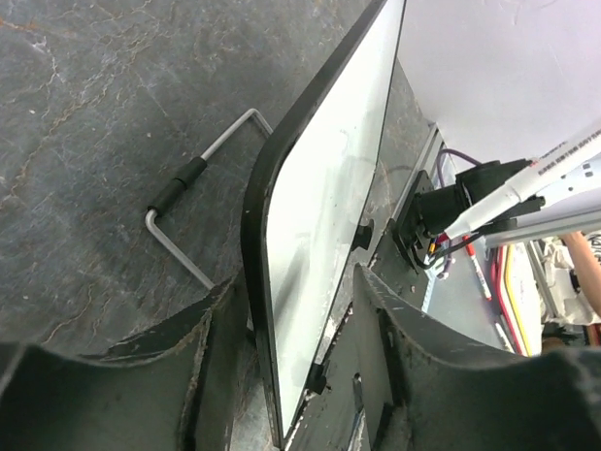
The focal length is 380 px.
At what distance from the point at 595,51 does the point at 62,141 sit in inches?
29.84

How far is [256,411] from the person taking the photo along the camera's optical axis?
0.252m

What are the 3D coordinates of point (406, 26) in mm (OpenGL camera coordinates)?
(192, 361, -684)

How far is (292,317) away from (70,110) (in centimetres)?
16.4

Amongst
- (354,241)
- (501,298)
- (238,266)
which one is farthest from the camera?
(501,298)

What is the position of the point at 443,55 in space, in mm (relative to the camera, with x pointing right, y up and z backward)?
(260, 310, -687)

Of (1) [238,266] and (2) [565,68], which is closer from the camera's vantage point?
(1) [238,266]

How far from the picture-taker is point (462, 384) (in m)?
0.051

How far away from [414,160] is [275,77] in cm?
33.4

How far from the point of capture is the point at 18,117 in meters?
0.185

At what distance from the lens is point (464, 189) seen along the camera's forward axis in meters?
0.491

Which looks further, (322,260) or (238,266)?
(238,266)

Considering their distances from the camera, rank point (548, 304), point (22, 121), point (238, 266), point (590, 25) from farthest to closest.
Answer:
1. point (548, 304)
2. point (590, 25)
3. point (238, 266)
4. point (22, 121)

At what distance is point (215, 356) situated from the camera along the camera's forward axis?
3.79 inches

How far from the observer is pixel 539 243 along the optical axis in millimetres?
1412

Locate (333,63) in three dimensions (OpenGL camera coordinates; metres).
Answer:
(0.011, 0.056, -0.131)

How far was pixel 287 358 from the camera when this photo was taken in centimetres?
17.0

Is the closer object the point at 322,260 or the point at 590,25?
the point at 322,260

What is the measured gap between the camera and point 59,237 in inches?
7.33

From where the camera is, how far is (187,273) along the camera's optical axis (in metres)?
0.237

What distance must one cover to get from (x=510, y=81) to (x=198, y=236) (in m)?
0.665

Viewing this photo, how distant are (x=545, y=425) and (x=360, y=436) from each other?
1.087 feet

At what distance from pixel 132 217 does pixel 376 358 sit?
0.559ft
